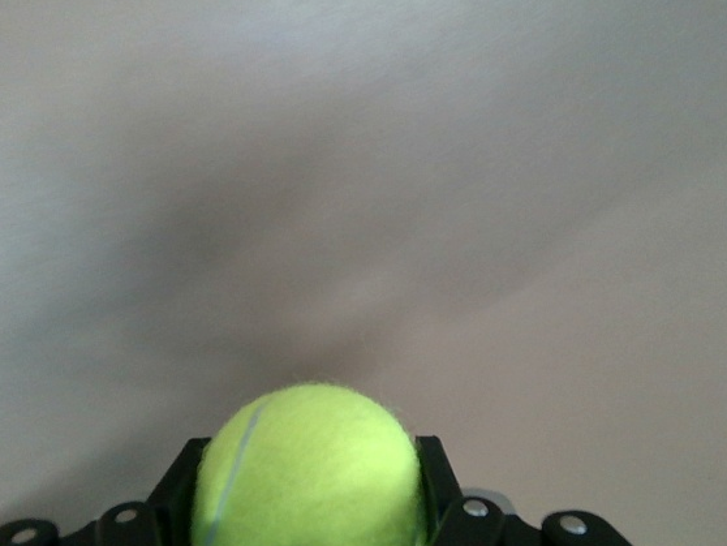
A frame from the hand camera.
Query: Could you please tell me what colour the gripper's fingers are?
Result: The gripper's fingers are black.
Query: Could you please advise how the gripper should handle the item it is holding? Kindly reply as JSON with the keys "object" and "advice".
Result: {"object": "tennis ball", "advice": "Please keep a steady, moderate grip on both sides so that it doesn't slip or roll away, and lower it gently before releasing it."}
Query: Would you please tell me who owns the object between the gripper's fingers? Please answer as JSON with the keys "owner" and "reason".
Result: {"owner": null, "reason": "I'm sorry, but I can't tell who owns it from this photo."}
Query: From the camera, how far is the ball at x=312, y=486? Use centimetres. Roughly is fine. Don't use digits.
Result: Twelve centimetres
